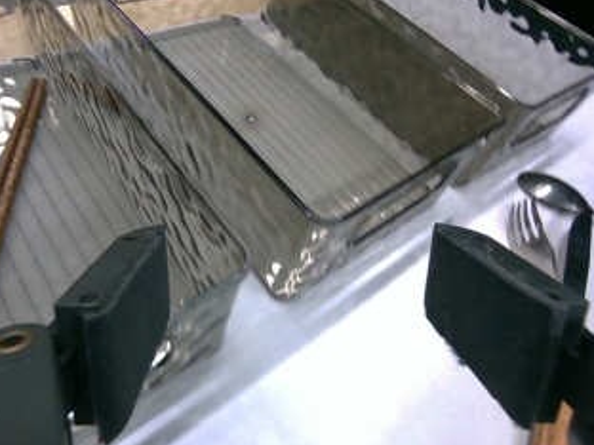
how much further back is the spot at pixel (577, 198) compared to the spot at pixel (514, 122)
Give it in mm. Tell me briefly.
=> Approximately 59 mm.
Compute the depth of the spot at pixel (132, 124) in camera coordinates. Give it in mm. Tell me briefly.
=> About 185 mm.
How far into the scene is the spot at pixel (250, 58), counting from the camera (mm)? Tell me briefly.
=> Estimated at 356 mm.
Who's farther from the camera here, the spot at pixel (67, 143) or the spot at pixel (549, 407)? Tell me briefly.
=> the spot at pixel (67, 143)
Checking: how far is the spot at pixel (410, 202) from my camera right now (mm)? Tell me briefly.
=> Somewhere near 248 mm.
